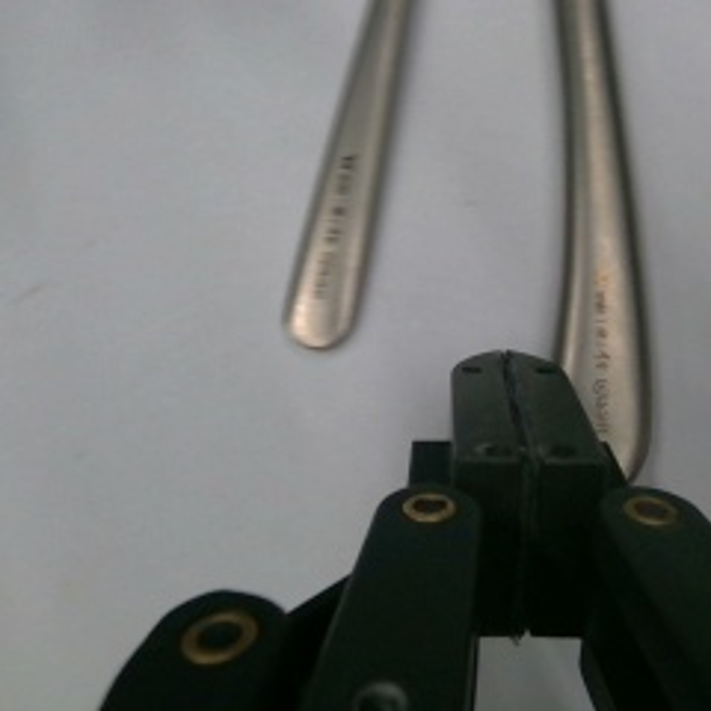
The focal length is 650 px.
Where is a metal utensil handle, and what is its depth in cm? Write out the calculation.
Location: (327, 282)
Endpoints: (324, 167), (382, 178)
Apparent span = √((382 - 324)² + (178 - 167)²) = 59 px
Actual span ≈ 1.2 cm
Depth = focal length · actual span / apparent span = 650 · 1.2 / 59 = 13.2 cm
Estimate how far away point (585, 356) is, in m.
0.12
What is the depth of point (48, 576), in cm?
11.2
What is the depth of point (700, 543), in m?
0.06
